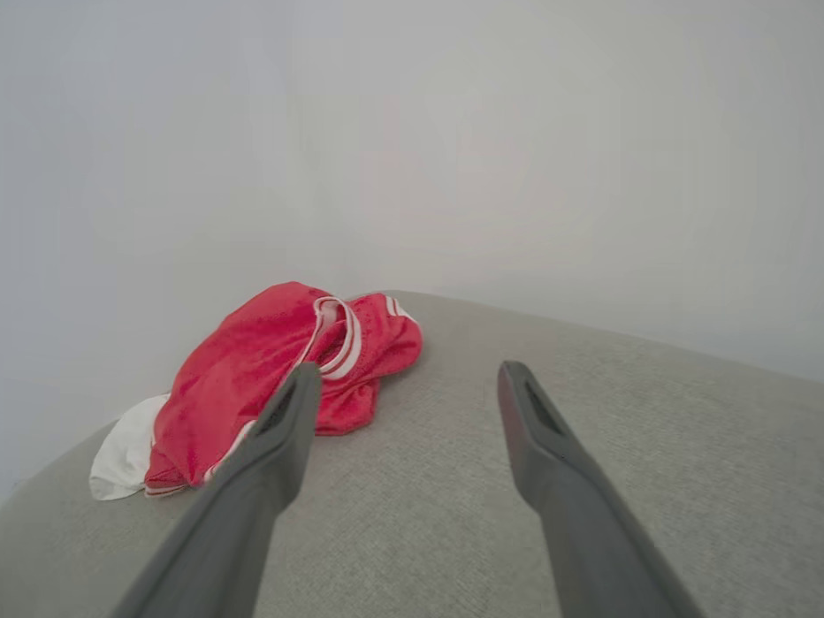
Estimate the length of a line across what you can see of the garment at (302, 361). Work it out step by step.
Actual span ≈ 22.1 cm
Edges: (160, 412), (415, 322)
Span in pixels = √((415 − 160)² + (412 − 322)²) = 270 px
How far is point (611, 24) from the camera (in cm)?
38.5
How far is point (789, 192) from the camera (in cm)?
34.5
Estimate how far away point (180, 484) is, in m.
0.318
